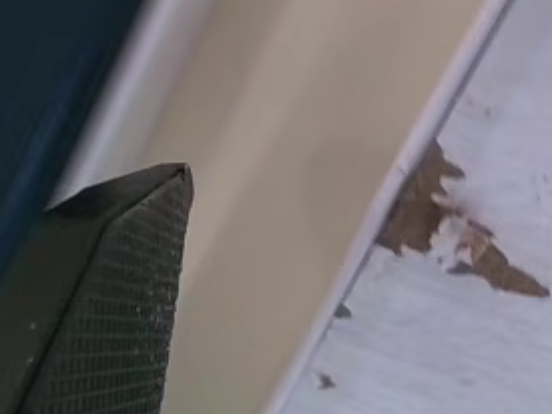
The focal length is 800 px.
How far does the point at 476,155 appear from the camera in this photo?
14.3 centimetres

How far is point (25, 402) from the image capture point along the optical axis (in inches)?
2.46

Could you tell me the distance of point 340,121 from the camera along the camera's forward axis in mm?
146

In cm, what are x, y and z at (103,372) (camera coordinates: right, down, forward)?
(-1.6, 1.5, 7.6)

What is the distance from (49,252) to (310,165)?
0.076m

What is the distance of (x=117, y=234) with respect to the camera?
8.1 cm

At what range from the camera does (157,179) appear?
0.320 feet

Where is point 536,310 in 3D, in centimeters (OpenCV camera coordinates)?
(4.9, 1.9, 14.6)

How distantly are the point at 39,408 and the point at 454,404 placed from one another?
10.1 cm

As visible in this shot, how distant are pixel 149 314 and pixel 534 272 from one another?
82mm

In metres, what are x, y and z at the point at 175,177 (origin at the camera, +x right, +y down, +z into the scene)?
(-0.012, -0.004, 0.101)

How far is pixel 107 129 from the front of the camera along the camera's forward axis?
126 mm

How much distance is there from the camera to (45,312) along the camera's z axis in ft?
0.227

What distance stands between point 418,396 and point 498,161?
46 millimetres

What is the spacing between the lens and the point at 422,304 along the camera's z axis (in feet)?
0.485

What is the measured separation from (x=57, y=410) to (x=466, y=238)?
3.74 inches

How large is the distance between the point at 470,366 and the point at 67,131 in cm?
8.3

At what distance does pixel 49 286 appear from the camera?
7.2cm
